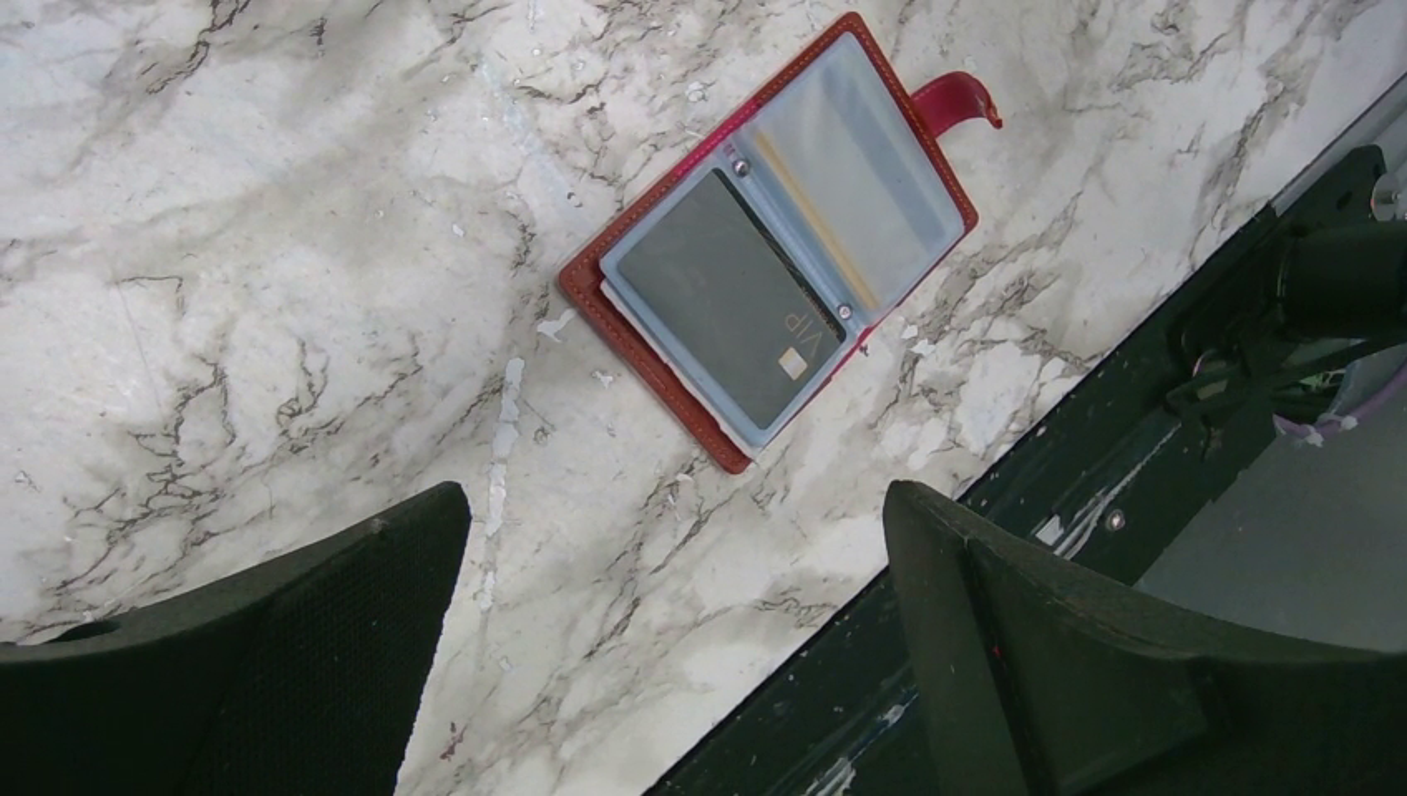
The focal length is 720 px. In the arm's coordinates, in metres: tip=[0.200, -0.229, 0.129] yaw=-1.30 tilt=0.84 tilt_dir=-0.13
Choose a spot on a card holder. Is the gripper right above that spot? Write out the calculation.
Card holder: pixel (735, 282)
Spot straight below the gripper: (553, 422)
Gap right in the picture ≈ 0.066 m
Gap up in the picture ≈ 0.050 m
Picture right, in the arm's axes = (cos(yaw), sin(yaw)) = (cos(-1.30), sin(-1.30)) = (0.267, -0.964)
Picture up, in the arm's axes = (-sin(yaw), cos(yaw)) = (0.964, 0.267)
Move = gap right * picture right + gap up * picture up = 0.066 * (0.267, -0.964) + 0.050 * (0.964, 0.267) = (0.066, -0.050) m
New position = tip + move = (0.200, -0.229) + (0.066, -0.050) = (0.266, -0.279) m
Length of the move = sqrt(0.066^2 + (-0.050)^2) = 0.083 m
Lined up (within 0.02 m)? 0.083 >= 0.02, so no
